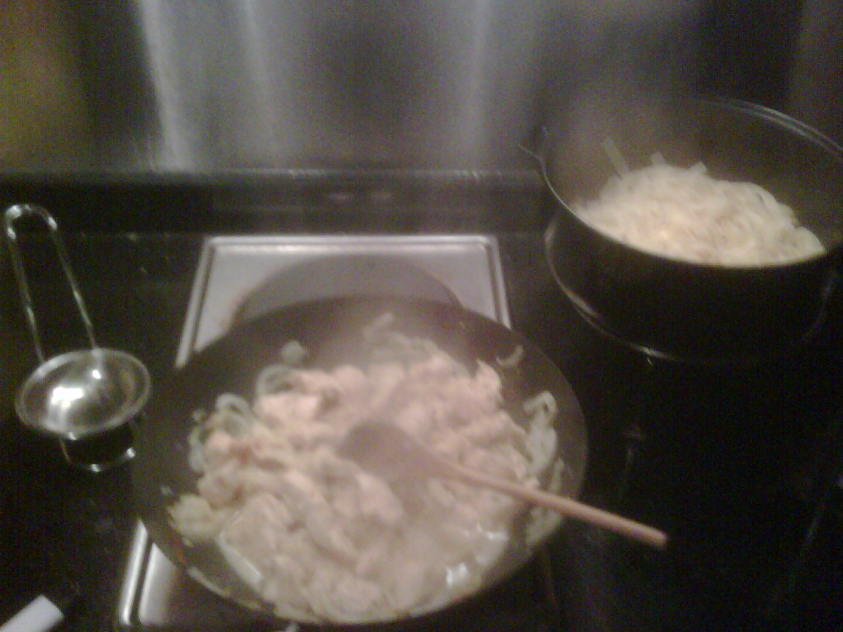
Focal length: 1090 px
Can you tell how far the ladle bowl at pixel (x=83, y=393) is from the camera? 69.9cm
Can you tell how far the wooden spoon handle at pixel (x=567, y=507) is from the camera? 58.7cm
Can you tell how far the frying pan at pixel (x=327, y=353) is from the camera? 73.9cm
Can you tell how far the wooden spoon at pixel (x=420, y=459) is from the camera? 63.2cm
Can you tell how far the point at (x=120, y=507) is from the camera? 66.2cm
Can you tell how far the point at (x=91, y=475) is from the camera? 67.7cm
